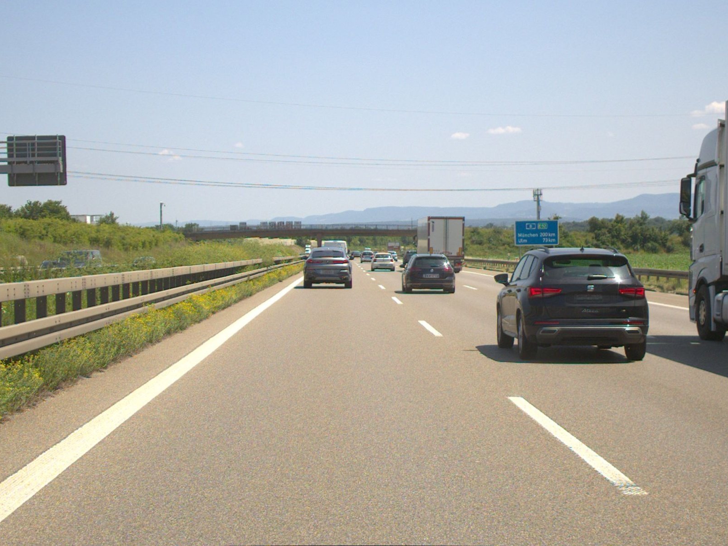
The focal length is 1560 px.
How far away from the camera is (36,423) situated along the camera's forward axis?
45.8 feet

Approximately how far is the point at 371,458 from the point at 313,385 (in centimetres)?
655

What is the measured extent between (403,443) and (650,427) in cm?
270

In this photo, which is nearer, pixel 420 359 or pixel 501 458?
pixel 501 458

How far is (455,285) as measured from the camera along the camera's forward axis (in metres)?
54.7

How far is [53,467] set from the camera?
11.1m

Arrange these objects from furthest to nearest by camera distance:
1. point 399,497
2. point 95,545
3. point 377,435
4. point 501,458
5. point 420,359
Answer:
1. point 420,359
2. point 377,435
3. point 501,458
4. point 399,497
5. point 95,545

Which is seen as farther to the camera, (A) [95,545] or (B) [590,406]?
(B) [590,406]

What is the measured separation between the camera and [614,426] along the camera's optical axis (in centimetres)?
1420

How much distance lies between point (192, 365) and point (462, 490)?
36.3 feet

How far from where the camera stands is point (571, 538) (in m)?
8.51

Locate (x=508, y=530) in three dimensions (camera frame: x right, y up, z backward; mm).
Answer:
(810, -1439, -8798)

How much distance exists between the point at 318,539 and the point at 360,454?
3.63 m

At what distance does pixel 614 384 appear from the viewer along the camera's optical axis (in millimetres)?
19026

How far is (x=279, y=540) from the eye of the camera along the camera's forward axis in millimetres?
8446

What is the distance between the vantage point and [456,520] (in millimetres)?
9122

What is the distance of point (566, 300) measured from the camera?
65.6 ft

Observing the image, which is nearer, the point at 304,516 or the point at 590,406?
the point at 304,516

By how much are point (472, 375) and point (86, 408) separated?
6.35 meters

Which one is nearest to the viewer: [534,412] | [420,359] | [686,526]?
[686,526]

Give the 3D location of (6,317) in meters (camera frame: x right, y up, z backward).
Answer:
(-3.84, -0.48, -16.68)

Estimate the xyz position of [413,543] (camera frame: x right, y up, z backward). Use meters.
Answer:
(0.26, -1.44, -8.37)

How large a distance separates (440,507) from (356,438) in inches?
140
